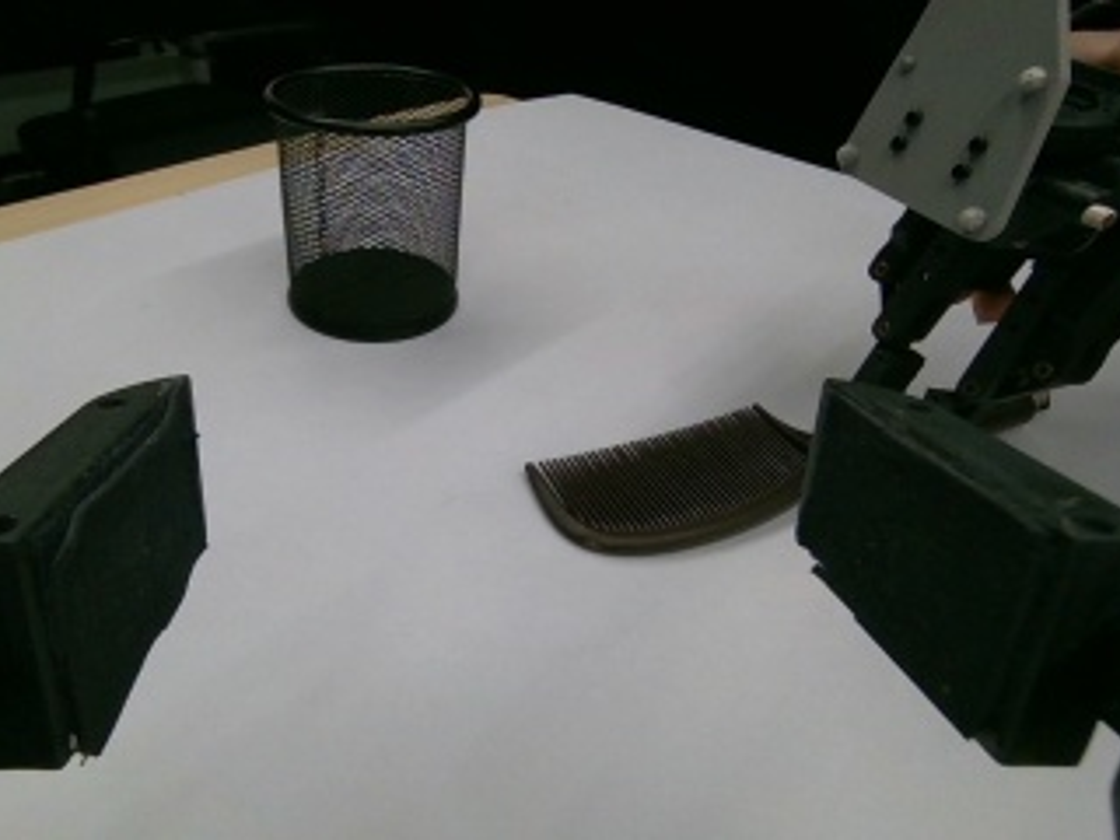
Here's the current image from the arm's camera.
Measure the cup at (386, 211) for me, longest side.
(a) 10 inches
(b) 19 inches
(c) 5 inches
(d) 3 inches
c
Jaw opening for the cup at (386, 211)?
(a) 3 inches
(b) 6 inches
a
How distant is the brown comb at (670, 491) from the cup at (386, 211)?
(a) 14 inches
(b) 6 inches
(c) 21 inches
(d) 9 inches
b
